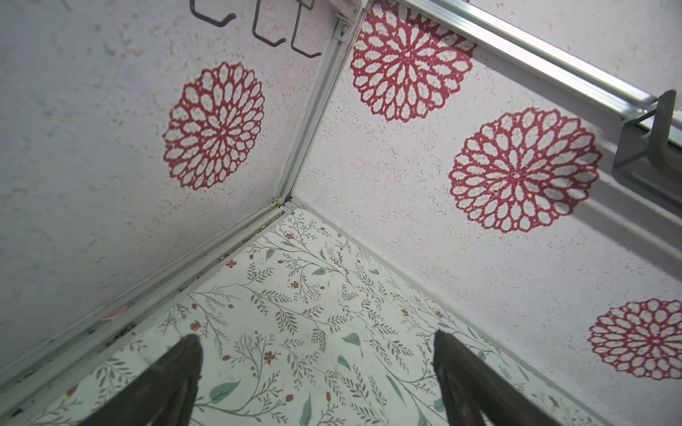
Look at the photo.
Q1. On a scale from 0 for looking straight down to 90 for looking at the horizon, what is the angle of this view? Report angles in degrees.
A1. 60 deg

